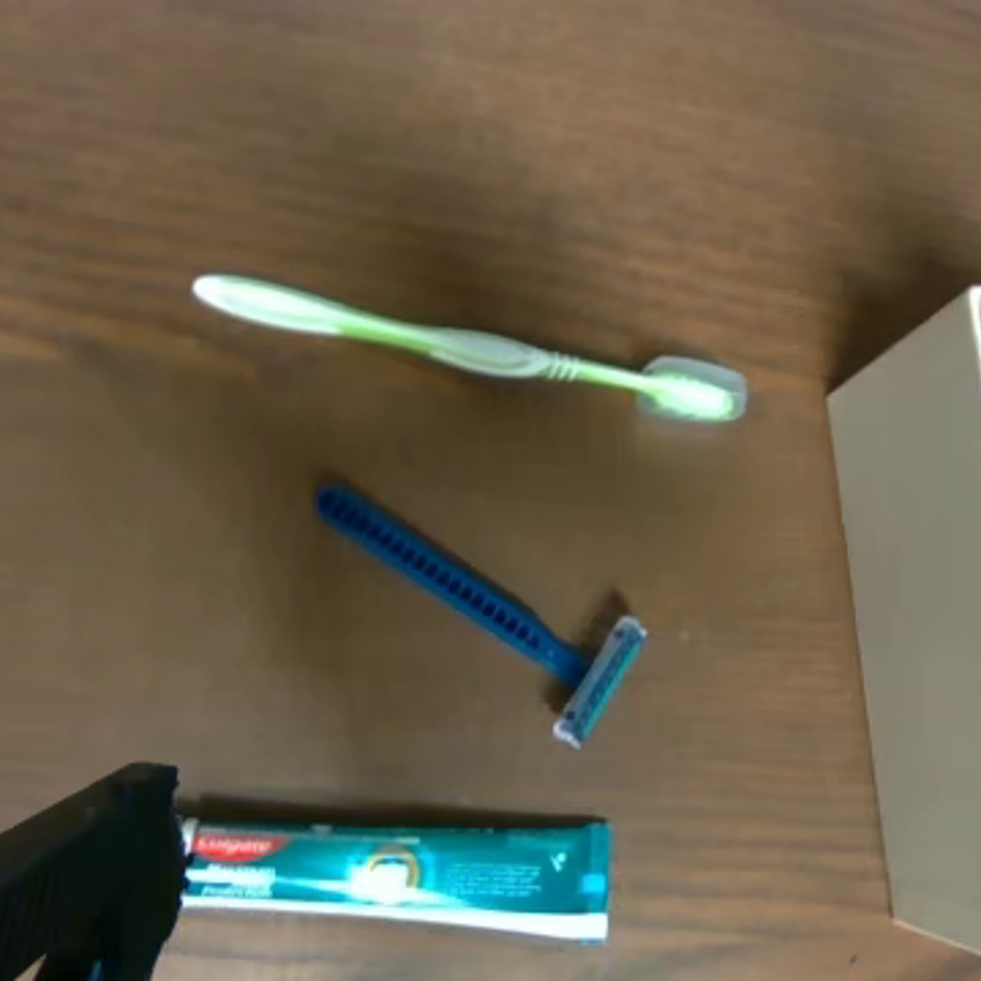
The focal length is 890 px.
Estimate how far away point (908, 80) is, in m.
0.40
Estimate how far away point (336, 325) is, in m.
0.30
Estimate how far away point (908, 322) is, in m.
0.36
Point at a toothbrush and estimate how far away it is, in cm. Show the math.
Location: (693, 391)
Edge pixels: (203, 301), (745, 399)
Span in the image = √((745 - 203)² + (399 - 301)²) = 551 px
Actual span ≈ 18.8 cm
Distance from the camera = focal length × actual span / span in the image = 890 × 18.8 / 551 = 30.4 cm
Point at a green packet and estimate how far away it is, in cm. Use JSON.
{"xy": [516, 881], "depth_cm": 26.5}
